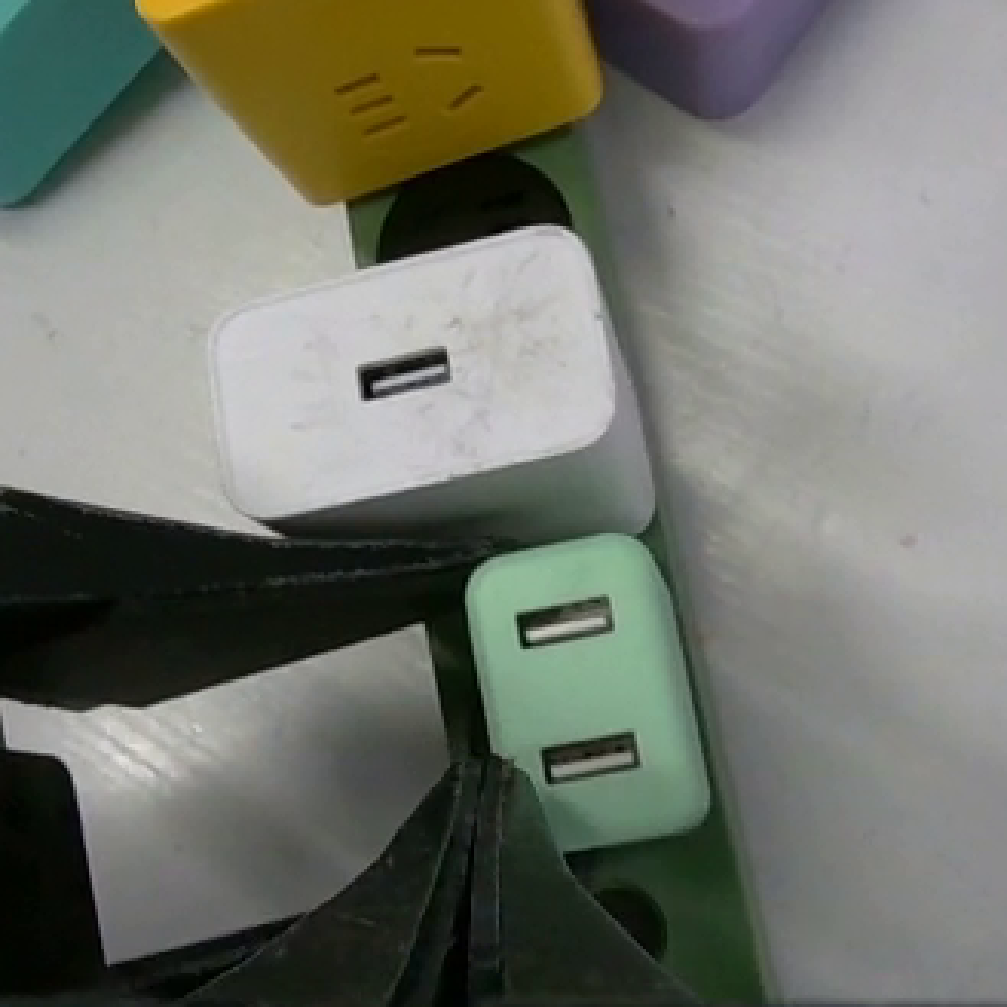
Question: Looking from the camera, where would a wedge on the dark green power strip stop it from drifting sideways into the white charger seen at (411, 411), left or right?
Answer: left

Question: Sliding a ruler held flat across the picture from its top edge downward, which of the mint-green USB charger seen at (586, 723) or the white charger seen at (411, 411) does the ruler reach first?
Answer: the white charger

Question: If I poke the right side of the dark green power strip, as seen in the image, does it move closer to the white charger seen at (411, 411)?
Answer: yes

